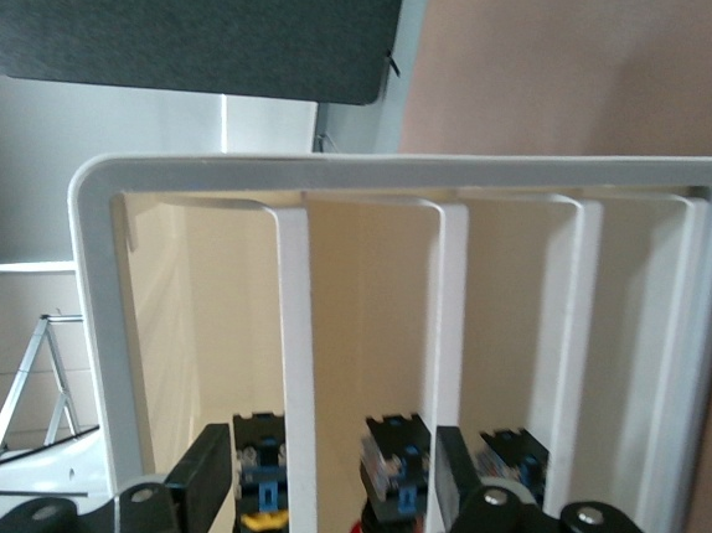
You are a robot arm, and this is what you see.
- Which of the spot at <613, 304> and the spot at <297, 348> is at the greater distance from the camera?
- The spot at <613, 304>
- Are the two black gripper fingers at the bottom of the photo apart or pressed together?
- The two black gripper fingers are apart.
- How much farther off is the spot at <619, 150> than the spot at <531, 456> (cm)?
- Approx. 6.6 cm
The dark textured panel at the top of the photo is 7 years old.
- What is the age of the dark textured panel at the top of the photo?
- 7 years
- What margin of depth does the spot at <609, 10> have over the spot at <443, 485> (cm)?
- Approx. 18.4 cm
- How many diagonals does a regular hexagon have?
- A regular hexagon has nine diagonals.
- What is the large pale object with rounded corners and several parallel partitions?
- A compartmented container
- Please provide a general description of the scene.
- A large off-white container with parallel dividers fills much of the view, and small assemblies of dark, blue and other coloured parts sit in some of its sections. Black gripper parts with metal screws reach in from the bottom edge. A dark textured panel, pale walls, a brownish surface and a metal frame are visible in the background.
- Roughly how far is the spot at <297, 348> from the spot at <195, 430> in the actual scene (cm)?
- Approx. 20.0 cm
